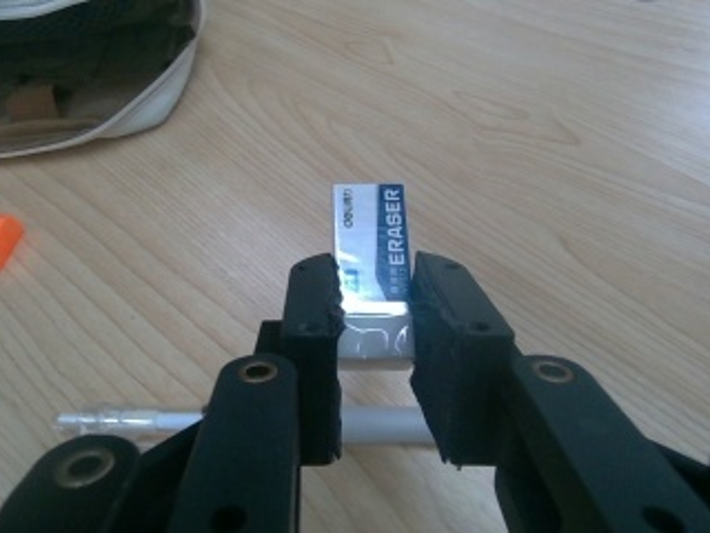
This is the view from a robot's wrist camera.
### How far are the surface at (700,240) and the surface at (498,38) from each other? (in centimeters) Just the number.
13.9

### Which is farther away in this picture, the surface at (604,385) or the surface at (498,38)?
surface at (498,38)

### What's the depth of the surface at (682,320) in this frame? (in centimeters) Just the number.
17.1

